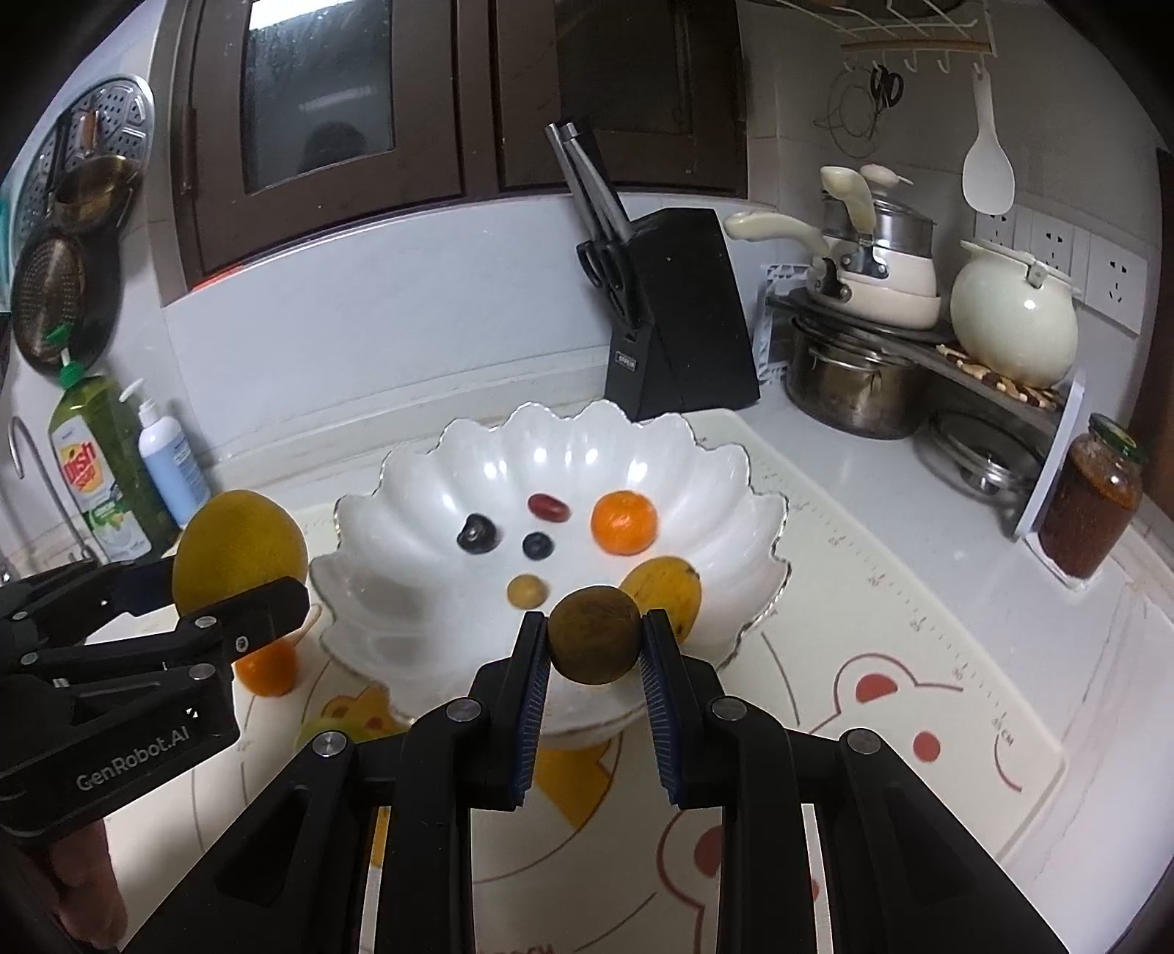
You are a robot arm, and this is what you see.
Suppose the big yellow fruit @ x=666, y=584 and the small round fruit @ x=593, y=627 traded spots. Would the big yellow fruit @ x=666, y=584 then be farther from the camera than the small round fruit @ x=593, y=627?
no
Suppose the lens is sharp at the distance of the big yellow fruit @ x=666, y=584. Is the small round fruit @ x=593, y=627 blurry from being behind the focus or in front of the focus?
in front of the focus
